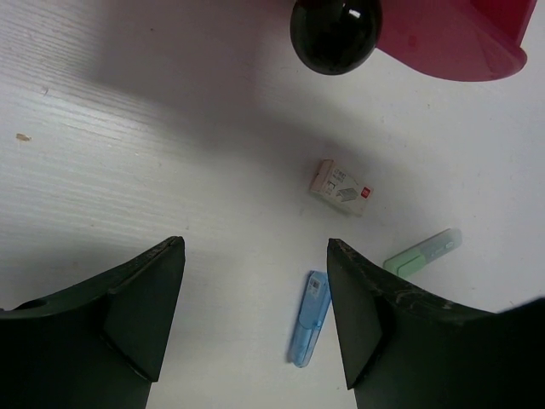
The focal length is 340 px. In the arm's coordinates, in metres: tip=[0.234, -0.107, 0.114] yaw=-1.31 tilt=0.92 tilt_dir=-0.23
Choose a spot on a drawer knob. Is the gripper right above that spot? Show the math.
Drawer knob: at (334, 35)
Where the gripper would land: (184, 217)
Error right in the picture ≈ 0.006 m
Error up in the picture ≈ 0.076 m
Picture right, in the arm's axes = (cos(yaw), sin(yaw)) = (cos(-1.31), sin(-1.31)) = (0.258, -0.966)
Picture up, in the arm's axes = (-sin(yaw), cos(yaw)) = (0.966, 0.258)
Move = error right · picture right + error up · picture up = 0.006 · (0.258, -0.966) + 0.076 · (0.966, 0.258) = (0.075, 0.014) m
Goal = tip + move = (0.234, -0.107) + (0.075, 0.014) = (0.309, -0.093) m
Distance to move = √(0.075² + 0.014²) = 0.076 m
Lined up (within 0.02 m)? 0.076 ≥ 0.02, so no
